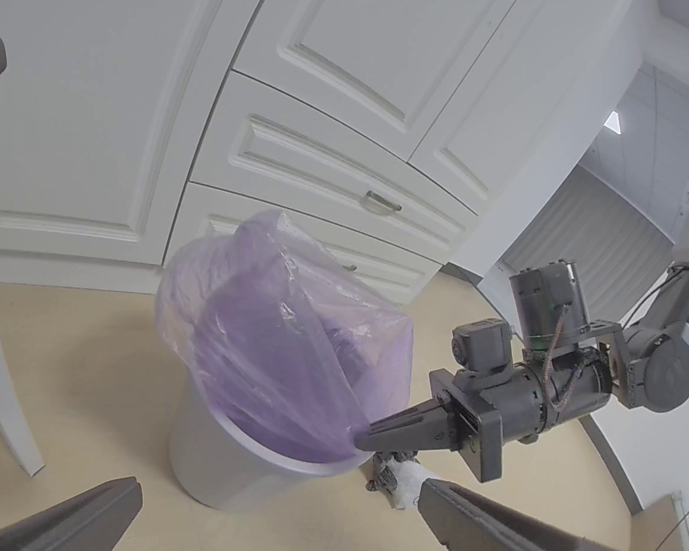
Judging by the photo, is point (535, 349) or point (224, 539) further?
point (224, 539)

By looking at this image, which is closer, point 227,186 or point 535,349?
point 535,349

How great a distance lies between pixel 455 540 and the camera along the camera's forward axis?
64 millimetres

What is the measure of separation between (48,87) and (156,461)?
1.753 feet

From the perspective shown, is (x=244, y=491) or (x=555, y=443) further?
(x=555, y=443)

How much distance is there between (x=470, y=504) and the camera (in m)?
0.067

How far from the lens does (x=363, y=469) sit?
525 millimetres

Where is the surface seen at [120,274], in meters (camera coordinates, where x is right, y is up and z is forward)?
(-0.417, 0.016, 0.486)

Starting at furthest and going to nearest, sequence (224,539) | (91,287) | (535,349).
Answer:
1. (91,287)
2. (224,539)
3. (535,349)

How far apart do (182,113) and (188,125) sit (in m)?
0.021

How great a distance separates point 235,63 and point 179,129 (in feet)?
0.405

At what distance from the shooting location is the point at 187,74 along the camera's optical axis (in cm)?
35.6

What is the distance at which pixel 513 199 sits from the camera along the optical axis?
203.2cm

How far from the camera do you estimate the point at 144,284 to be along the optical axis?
1.740ft

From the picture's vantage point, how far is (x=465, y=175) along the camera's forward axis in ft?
2.520

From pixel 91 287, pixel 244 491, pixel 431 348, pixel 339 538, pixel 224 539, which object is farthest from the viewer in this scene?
pixel 431 348

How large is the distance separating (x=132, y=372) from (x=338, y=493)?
41.2 centimetres

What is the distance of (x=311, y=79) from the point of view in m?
0.451

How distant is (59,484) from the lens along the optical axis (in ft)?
0.699

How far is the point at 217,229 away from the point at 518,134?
2.563 ft

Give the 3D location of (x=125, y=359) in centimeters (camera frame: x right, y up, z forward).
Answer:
(-35.9, -13.0, 41.0)

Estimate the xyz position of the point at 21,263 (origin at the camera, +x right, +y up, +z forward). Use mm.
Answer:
(-544, 50, 354)

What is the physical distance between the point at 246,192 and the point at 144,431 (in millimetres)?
426
